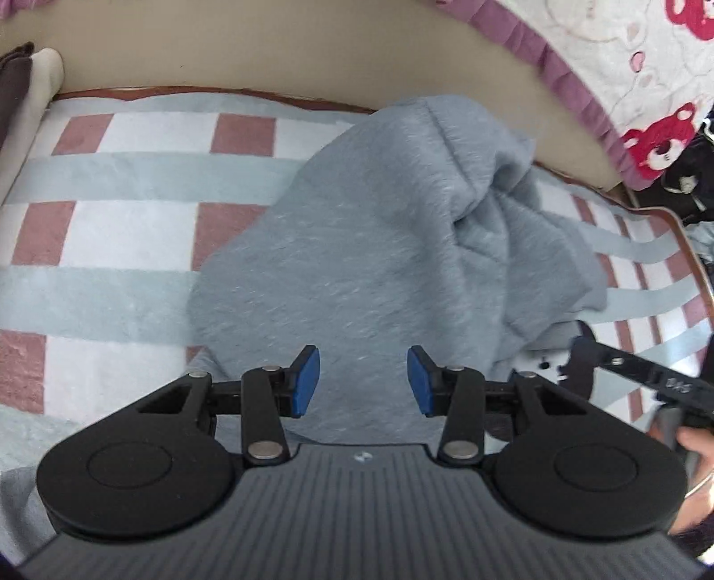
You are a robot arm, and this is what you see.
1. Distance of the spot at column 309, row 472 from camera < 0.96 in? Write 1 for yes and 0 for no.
0
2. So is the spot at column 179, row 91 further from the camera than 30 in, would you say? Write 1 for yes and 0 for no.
0
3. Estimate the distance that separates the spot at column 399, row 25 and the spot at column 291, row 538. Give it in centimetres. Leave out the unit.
43.7
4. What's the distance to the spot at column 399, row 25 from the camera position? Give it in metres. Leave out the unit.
0.293
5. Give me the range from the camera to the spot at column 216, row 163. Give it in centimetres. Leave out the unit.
32.3
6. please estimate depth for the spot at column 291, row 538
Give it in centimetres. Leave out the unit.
4.2
